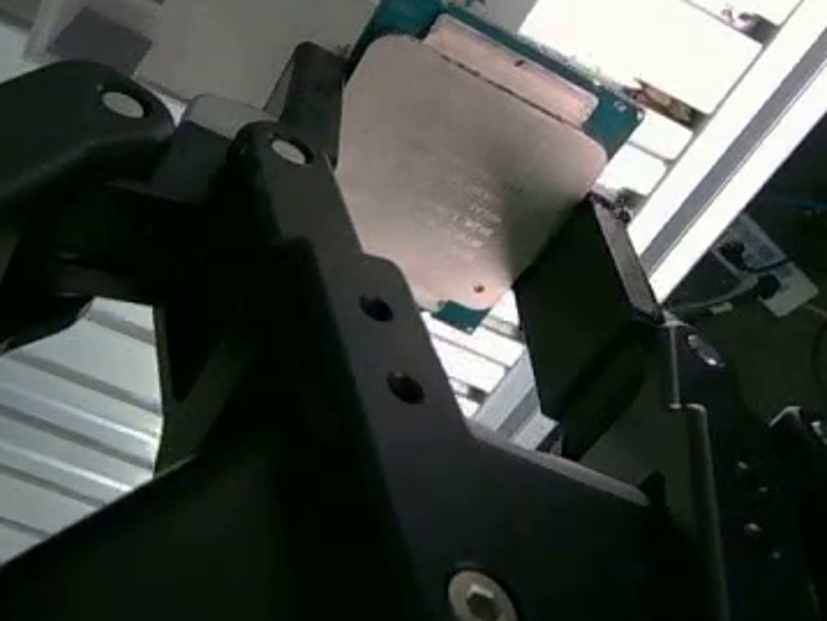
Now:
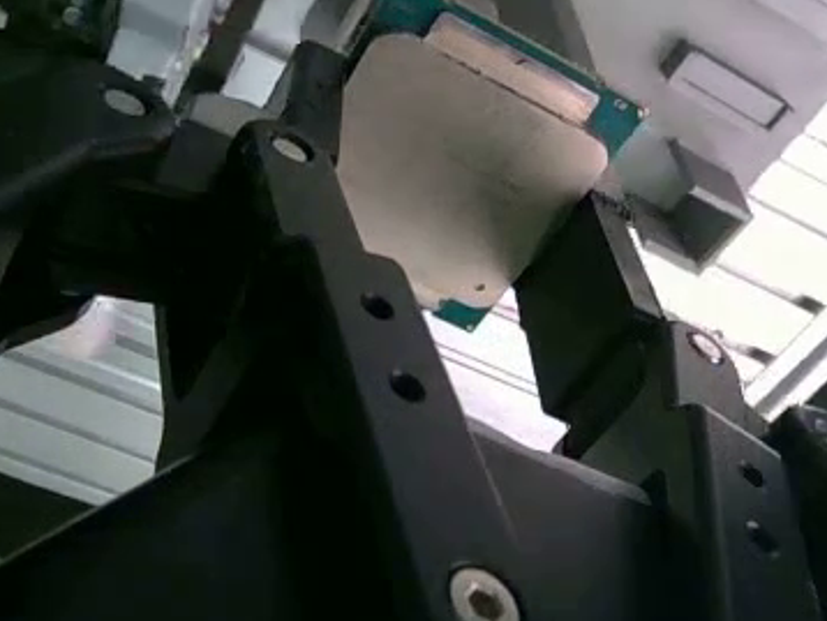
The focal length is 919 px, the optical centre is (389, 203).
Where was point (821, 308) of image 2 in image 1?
hidden
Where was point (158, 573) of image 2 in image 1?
on the gripper
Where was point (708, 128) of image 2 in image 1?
hidden
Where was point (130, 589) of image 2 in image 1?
on the gripper
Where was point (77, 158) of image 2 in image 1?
on the gripper
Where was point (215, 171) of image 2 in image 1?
on the gripper
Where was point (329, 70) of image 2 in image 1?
on the gripper
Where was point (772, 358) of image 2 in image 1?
hidden
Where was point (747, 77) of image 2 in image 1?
out of view
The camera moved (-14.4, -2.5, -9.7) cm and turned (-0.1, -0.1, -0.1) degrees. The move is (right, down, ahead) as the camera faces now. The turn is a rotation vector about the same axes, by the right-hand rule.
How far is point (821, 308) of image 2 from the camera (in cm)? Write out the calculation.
Same point in image 1: hidden, so can't triangulate
Estimated depth ≈ 47.7 cm
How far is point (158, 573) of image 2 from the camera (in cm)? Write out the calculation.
Same point in image 1: it moves with the camera, so can't triangulate
Estimated depth ≈ 6.4 cm
